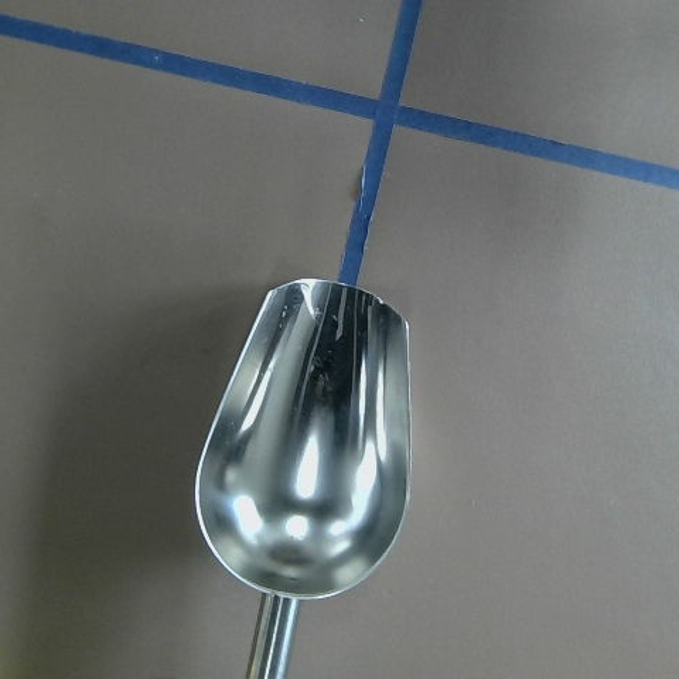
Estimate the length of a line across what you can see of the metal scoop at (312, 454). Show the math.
Actual span ≈ 16.3 cm
Opposite edges: (259, 616), (366, 293)
Span in the image = sqrt((366 - 259)^2 + (616 - 293)^2) = 340 px
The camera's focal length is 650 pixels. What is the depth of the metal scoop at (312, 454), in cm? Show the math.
Depth = focal length * actual span / span in the image = 650 * 16.3 / 340 = 31.2 cm
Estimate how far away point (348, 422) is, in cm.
31.7
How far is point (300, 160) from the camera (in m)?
0.334
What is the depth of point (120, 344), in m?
0.337
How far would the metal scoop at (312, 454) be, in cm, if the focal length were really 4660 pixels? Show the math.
Depth = focal length * actual span / span in the image = 4660 * 16.3 / 340 = 223.4 cm
